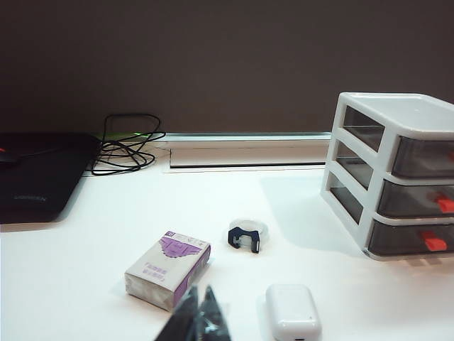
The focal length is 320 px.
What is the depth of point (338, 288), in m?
0.33
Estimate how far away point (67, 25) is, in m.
0.56
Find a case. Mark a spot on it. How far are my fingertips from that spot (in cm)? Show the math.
Where the fingertips would meet: pixel (201, 300), depth: about 9.5 cm
Case: pixel (292, 311), depth: about 27.7 cm
Forward = object depth - fingertip depth = 27.7 - 9.5 = 18.2 cm
Right of the fingertips: about 6.0 cm
Down from the fingertips: about 8.2 cm
Straight-line distance = sqrt(forward^2 + right^2 + down^2) = sqrt(18.2^2 + 6.0^2 + 8.2^2) = 20.8 cm
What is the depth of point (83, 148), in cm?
57.8
